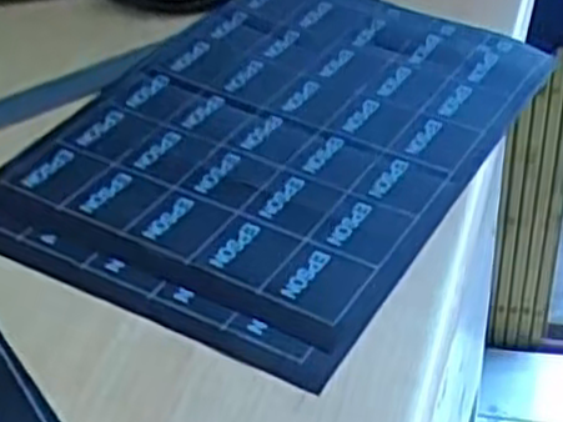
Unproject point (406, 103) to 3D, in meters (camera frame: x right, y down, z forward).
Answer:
(0.071, -0.061, 0.531)

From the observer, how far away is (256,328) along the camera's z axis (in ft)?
1.361

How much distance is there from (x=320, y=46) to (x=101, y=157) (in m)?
0.151

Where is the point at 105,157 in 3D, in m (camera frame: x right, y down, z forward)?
(-0.092, -0.028, 0.513)

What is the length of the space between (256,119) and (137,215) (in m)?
0.094

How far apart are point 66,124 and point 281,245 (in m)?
0.163

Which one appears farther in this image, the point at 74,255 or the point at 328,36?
the point at 328,36

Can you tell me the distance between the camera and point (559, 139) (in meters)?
1.065

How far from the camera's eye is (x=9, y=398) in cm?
39.9

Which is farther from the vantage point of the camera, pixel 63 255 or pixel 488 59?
pixel 488 59

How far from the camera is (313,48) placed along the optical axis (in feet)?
1.887

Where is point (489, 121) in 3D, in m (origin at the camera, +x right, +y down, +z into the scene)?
(0.114, -0.049, 0.507)

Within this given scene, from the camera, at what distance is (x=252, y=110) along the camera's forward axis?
21.15 inches

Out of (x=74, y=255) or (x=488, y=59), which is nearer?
(x=74, y=255)

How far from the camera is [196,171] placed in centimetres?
49.8

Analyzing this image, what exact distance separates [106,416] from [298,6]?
317mm

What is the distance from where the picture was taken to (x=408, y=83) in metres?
0.546

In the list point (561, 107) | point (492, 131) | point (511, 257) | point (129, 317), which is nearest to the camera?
point (129, 317)

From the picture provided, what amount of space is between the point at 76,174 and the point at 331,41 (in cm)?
17.5

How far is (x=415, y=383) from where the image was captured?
0.397 m

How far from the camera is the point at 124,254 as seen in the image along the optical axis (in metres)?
0.457

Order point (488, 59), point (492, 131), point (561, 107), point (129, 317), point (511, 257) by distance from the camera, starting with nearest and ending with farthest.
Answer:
1. point (129, 317)
2. point (492, 131)
3. point (488, 59)
4. point (561, 107)
5. point (511, 257)

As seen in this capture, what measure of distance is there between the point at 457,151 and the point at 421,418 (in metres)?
0.161
